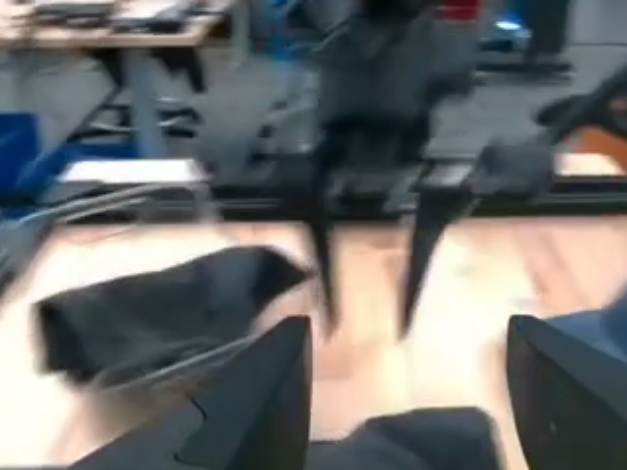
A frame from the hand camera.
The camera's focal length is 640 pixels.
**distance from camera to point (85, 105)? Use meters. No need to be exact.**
Approximately 3.27 m.

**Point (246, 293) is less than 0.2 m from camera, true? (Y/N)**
N

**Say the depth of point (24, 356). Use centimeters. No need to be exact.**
Roughly 56 cm.

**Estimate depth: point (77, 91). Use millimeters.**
The depth is 3454 mm.

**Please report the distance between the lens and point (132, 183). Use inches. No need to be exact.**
Looks like 33 in.

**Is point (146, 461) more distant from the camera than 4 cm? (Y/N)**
Y

